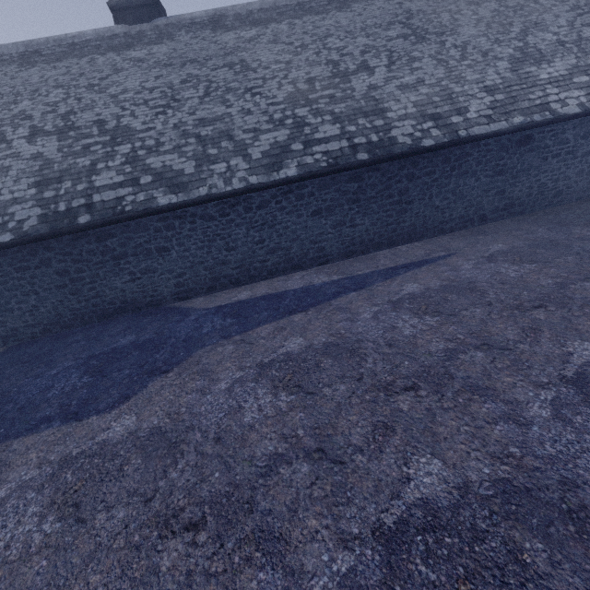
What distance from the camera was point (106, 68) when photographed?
419 inches

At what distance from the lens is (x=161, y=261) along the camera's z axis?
8.79 metres

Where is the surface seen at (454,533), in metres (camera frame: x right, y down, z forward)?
(1.52, 2.27, 2.81)

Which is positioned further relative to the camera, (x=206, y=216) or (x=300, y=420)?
(x=206, y=216)

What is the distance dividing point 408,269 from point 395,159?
3329mm

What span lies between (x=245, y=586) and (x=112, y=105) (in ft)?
41.7

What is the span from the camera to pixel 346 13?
38.2 ft

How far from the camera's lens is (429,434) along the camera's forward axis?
3752 mm

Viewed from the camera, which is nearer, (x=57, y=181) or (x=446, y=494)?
(x=446, y=494)

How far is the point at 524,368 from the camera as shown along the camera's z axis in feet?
14.4

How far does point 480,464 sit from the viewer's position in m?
3.32

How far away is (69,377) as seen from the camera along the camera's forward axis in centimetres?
665

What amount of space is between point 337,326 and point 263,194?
462 centimetres

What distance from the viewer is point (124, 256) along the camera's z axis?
8.55m

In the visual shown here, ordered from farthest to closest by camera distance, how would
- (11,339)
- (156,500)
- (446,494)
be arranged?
(11,339), (156,500), (446,494)

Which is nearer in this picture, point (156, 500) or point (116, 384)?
point (156, 500)

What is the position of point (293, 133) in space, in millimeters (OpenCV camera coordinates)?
(-42, -4936, 9000)

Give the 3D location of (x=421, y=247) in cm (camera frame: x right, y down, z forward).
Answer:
(408, -153, 949)

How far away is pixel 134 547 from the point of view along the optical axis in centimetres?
325

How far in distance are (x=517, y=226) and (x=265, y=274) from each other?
828 cm

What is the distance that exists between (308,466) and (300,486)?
26 cm

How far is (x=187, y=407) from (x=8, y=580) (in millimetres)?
2522

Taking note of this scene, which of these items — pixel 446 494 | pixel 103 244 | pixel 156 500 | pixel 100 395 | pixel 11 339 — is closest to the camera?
pixel 446 494
